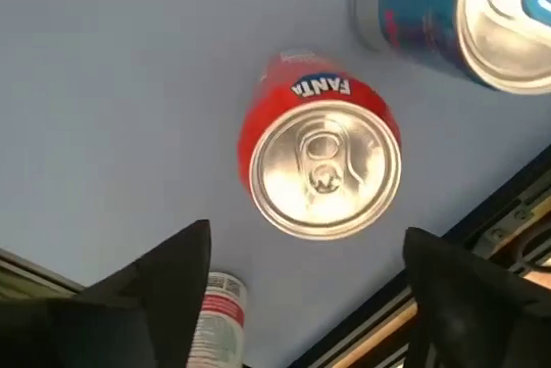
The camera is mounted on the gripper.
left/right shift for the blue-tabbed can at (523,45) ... Right 6 centimetres
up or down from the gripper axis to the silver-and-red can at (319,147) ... Up
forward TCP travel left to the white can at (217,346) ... 9 centimetres
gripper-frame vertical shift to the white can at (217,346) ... Down 14 centimetres
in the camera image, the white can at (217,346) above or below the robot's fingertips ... Below
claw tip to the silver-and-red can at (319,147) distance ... 3 centimetres
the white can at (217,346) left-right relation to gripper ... Left
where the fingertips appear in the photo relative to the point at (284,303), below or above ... Above
